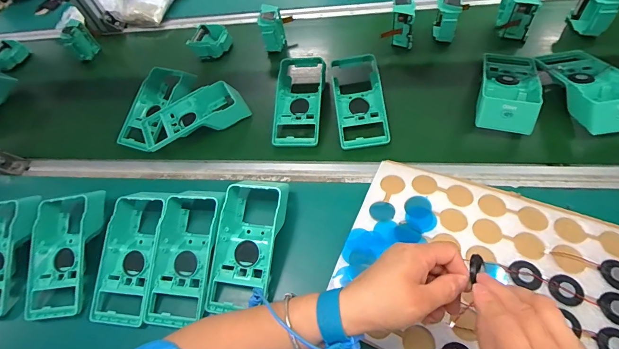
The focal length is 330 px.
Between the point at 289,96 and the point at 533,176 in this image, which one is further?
the point at 289,96

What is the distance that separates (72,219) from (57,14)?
2.727 ft

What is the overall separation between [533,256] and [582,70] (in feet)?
1.142

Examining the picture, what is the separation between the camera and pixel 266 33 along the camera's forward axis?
0.672 m

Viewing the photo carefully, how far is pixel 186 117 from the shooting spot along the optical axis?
2.041 ft

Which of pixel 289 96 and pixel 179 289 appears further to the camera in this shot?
pixel 289 96

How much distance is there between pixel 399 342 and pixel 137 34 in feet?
3.133

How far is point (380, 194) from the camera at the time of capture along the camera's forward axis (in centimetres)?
47.5

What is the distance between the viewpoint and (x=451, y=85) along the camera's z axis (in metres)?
0.603

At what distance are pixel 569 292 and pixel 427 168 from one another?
0.221 meters

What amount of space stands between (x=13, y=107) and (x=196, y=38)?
0.485 metres

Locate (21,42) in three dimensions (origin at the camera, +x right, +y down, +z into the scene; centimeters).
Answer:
(-78.4, -35.7, 90.8)

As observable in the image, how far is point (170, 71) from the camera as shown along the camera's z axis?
26.52 inches

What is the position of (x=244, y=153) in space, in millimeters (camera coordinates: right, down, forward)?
(-118, -38, 612)

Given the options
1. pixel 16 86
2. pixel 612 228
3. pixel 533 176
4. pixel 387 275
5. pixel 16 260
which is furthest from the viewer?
pixel 16 86

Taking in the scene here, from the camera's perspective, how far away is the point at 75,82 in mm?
831

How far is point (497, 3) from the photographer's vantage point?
65.7 cm

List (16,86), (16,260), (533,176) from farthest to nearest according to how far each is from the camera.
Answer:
1. (16,86)
2. (16,260)
3. (533,176)

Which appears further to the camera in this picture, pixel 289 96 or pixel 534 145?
pixel 289 96

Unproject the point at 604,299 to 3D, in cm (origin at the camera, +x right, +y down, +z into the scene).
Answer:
(31.9, 13.6, 36.2)

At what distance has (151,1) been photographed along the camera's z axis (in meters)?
0.863

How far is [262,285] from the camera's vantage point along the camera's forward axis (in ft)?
1.413

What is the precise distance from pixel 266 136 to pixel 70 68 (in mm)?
605
